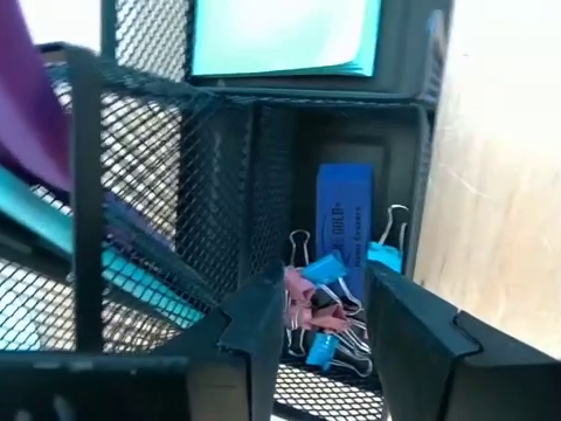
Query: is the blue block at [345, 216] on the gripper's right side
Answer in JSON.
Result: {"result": true}
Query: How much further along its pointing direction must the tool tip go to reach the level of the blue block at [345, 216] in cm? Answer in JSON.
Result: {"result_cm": 4.2}
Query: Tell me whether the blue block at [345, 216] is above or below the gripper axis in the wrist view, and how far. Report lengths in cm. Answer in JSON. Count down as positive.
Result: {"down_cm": -0.4}
